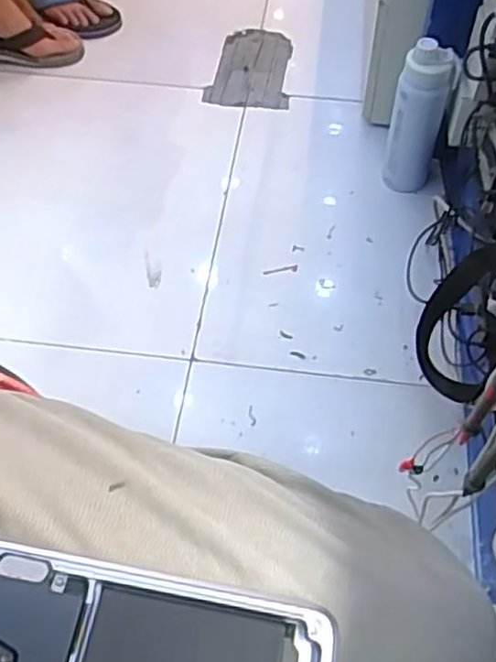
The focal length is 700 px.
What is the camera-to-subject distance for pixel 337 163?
134.2 centimetres

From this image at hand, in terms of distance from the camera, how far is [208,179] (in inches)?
51.02

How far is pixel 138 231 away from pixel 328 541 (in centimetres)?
109.7

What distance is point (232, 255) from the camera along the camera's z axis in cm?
115.7

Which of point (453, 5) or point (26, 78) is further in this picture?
point (26, 78)

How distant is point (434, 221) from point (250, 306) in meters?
0.328

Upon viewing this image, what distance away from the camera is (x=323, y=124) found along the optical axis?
4.497 feet

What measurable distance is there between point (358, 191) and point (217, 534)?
1.048 metres

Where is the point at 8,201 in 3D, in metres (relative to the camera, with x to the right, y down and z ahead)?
(-0.453, -0.246, 1.321)

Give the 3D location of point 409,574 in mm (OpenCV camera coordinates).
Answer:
(66, 99, 294)

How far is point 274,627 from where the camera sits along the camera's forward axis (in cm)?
26.3

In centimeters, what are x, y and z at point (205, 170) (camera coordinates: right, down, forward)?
(-8.0, -30.2, 129.7)

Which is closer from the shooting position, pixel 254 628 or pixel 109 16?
pixel 254 628

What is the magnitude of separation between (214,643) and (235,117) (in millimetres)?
1217

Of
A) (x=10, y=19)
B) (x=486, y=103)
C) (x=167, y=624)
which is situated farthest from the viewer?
(x=10, y=19)

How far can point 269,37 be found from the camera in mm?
1511

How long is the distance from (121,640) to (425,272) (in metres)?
0.964

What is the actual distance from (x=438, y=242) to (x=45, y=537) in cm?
98.1

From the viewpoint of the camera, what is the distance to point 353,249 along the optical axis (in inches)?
45.97

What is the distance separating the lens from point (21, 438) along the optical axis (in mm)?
305

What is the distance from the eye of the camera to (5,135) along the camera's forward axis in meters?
1.315

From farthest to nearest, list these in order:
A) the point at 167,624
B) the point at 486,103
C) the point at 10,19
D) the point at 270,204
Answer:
the point at 10,19, the point at 270,204, the point at 486,103, the point at 167,624

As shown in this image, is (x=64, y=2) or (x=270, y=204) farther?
(x=64, y=2)
